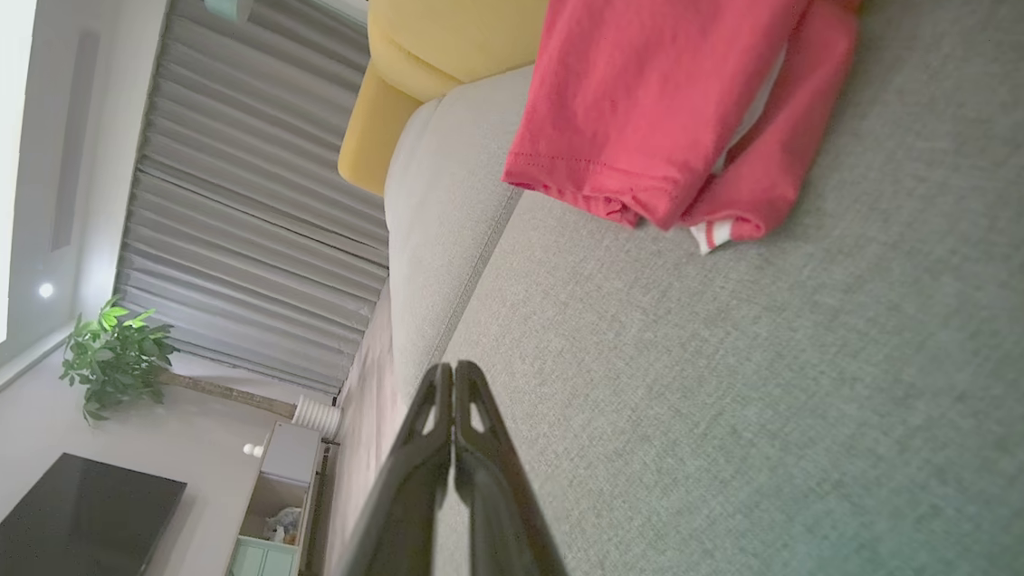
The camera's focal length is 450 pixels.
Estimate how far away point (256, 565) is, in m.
2.18
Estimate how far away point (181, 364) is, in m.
3.75
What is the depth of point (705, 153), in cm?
14.9
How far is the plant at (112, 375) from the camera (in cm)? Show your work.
Actual size ≈ 78.2 cm
Edges: (101, 420), (130, 310)
Size in the image = √((130 − 101)² + (420 − 310)²) = 114 px
Depth = focal length × actual size ÷ size in the image = 450 × 78.2 ÷ 114 = 308.7 cm
